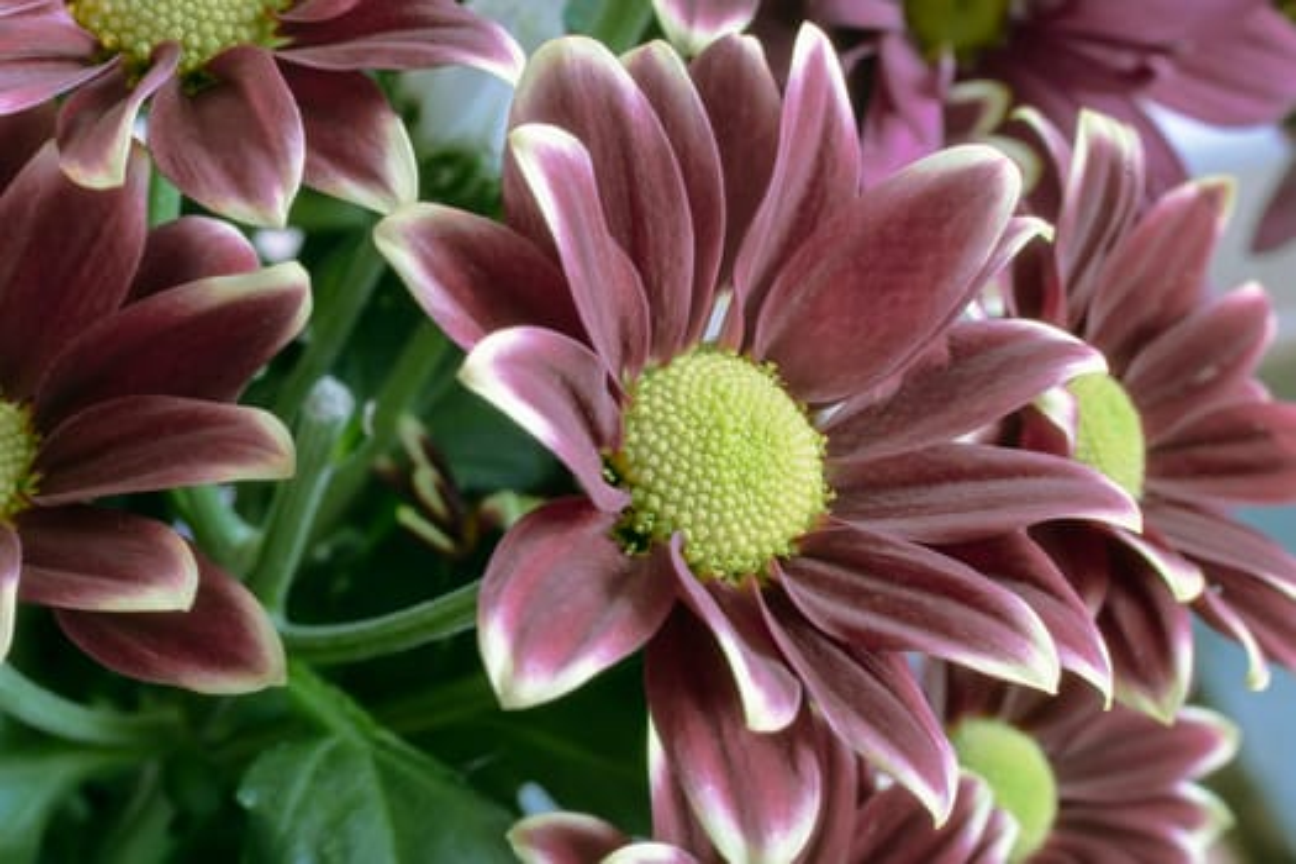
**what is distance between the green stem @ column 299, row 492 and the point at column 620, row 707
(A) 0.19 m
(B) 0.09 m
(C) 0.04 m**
C

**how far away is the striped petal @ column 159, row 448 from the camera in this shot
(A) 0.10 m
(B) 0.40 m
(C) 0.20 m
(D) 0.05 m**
C

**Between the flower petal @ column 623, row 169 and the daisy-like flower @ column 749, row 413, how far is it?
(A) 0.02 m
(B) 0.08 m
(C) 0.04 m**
A

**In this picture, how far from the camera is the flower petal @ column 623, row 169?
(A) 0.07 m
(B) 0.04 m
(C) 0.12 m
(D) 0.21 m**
D

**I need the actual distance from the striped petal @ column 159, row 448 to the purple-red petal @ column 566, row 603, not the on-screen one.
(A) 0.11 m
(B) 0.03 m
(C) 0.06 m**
B

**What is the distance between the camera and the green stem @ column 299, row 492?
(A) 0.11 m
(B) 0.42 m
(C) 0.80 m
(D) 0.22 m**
D

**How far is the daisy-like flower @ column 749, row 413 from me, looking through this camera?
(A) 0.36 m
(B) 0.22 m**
B

